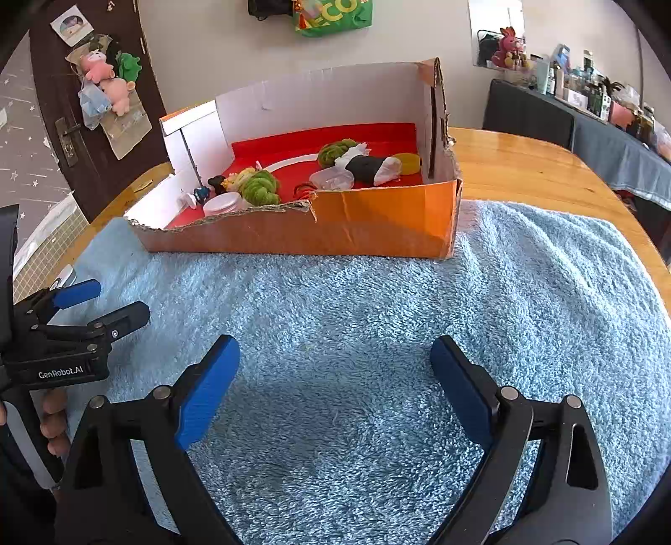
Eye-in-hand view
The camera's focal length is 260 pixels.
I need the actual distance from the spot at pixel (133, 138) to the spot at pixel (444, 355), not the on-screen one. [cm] 163.7
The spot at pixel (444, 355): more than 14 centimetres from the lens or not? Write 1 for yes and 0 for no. 0
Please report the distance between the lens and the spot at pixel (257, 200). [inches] 8.3
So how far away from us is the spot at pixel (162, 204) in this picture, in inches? 9.1
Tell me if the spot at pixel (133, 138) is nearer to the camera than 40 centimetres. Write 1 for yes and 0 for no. 0
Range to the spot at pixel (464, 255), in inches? 5.9
